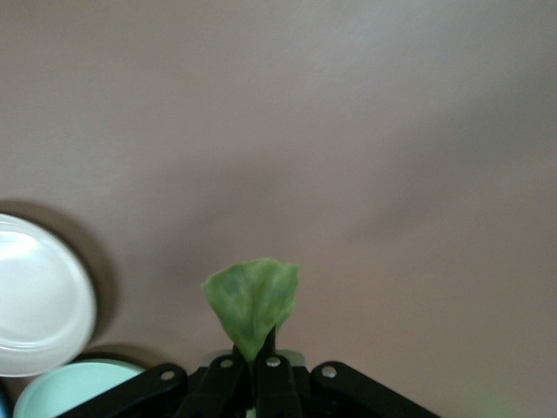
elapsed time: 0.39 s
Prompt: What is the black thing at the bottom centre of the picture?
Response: A robotic gripper

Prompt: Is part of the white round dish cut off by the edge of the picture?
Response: Yes, it is.

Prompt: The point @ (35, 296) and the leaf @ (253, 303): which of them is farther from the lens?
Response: point @ (35, 296)

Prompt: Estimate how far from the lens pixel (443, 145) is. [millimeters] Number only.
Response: 330

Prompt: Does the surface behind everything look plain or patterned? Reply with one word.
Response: Plain

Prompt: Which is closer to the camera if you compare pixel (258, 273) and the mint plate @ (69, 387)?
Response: pixel (258, 273)

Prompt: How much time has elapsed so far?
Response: So far, 0.39 s has elapsed.

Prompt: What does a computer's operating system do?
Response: It manages the computer's hardware and lets other programs run on it.

